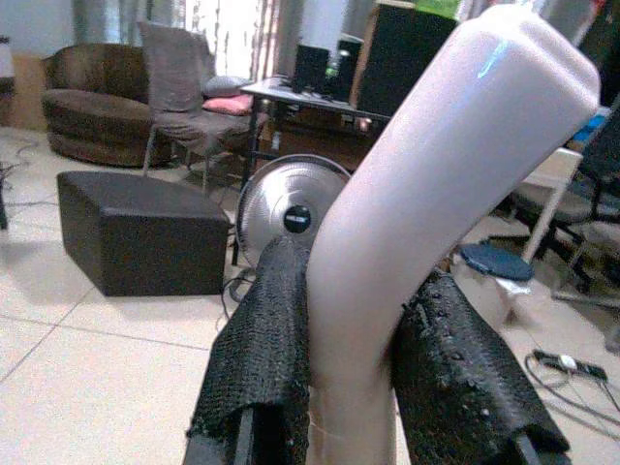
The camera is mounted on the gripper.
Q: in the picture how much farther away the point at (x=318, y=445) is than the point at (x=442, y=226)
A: 0.9 inches
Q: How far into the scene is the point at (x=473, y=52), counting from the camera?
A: 2.5 inches
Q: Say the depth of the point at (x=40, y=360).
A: 36.6 inches
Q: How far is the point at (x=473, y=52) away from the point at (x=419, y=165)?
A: 0.8 inches
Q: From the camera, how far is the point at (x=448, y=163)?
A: 2.5 inches
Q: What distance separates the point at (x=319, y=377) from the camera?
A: 3.2 inches
